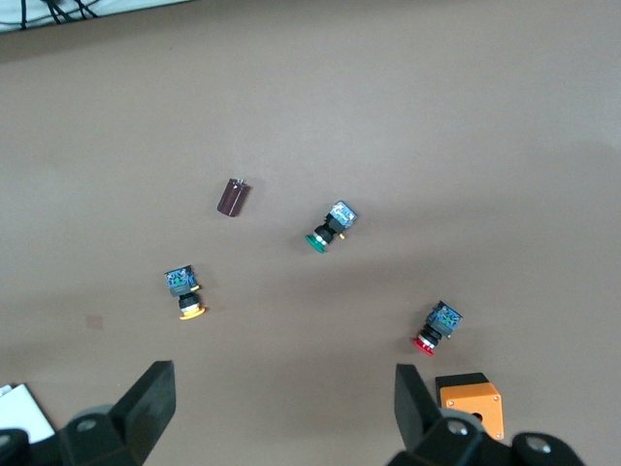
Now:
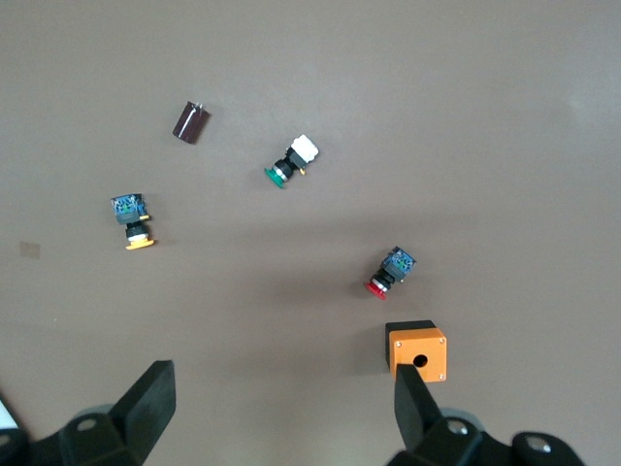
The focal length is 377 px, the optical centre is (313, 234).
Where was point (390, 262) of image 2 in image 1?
[436, 319]
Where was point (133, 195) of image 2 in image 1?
[184, 268]
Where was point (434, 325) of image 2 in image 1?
[486, 379]
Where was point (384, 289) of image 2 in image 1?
[431, 346]
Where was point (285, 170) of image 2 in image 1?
[325, 236]
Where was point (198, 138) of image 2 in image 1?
[240, 211]
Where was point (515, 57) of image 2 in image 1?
[549, 107]
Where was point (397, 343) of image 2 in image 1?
[449, 401]
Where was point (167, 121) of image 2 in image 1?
[211, 197]
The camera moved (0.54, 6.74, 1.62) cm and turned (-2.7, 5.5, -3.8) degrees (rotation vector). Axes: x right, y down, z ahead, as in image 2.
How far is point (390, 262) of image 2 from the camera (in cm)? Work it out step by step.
Same point in image 1: (436, 319)
Lens distortion: small
With the camera's turn undone = (436, 319) rotated by (2.7, -5.5, 3.8) degrees = (391, 305)
Parallax in y = 305 - 262 = 43 px
Pixels from centre = 305 - 234 = 71 px
Depth = (focal length × move down - pixels from centre × move ahead) / parallax = (377 × 6.74 - 71 × 1.62) / 43 = (2540.98 - 115.02) / 43 = 2425.96 / 43 = 56.4 cm
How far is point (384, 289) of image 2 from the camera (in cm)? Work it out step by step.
Same point in image 1: (431, 346)
Lens distortion: small
With the camera's turn undone = (431, 346) rotated by (2.7, -5.5, 3.8) degrees = (384, 331)
Parallax in y = 331 - 289 = 42 px
Pixels from centre = 331 - 234 = 97 px
Depth = (focal length × move down - pixels from centre × move ahead) / parallax = (377 × 6.74 - 97 × 1.62) / 42 = (2540.98 - 157.14) / 42 = 2383.84 / 42 = 56.8 cm
